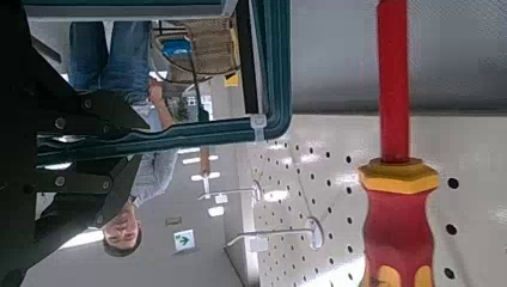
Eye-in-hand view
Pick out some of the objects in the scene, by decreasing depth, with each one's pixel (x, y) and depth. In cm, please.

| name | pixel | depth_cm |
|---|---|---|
| green exit sign | [183, 240] | 334.3 |
| wicker chair | [213, 42] | 192.1 |
| metal pegboard hook | [255, 189] | 46.4 |
| metal pegboard hook | [312, 229] | 29.7 |
| red yellow screwdriver | [397, 233] | 8.7 |

